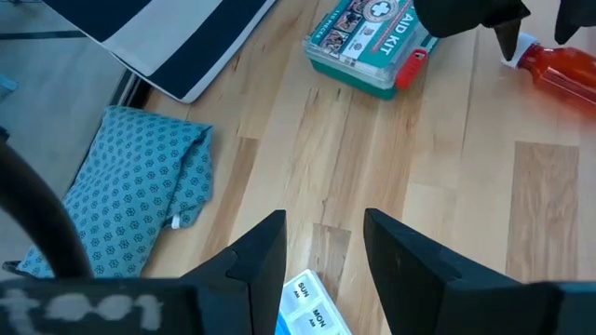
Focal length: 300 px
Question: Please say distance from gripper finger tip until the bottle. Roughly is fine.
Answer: about 29 centimeters

